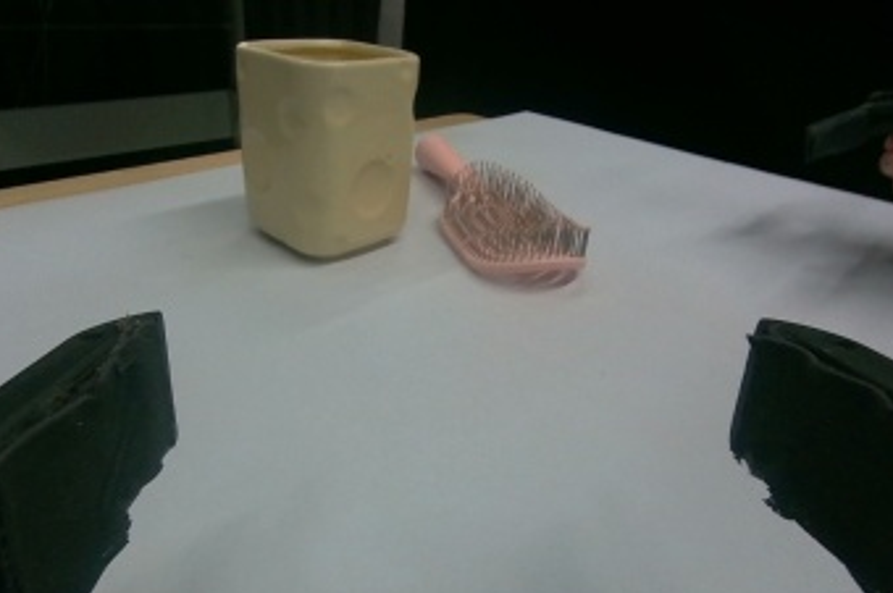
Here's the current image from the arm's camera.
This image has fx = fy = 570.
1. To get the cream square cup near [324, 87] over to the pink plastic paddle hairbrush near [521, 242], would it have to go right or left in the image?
Right
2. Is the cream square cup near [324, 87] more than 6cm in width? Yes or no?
Yes
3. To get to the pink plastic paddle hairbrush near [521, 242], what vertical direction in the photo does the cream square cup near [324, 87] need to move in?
Down
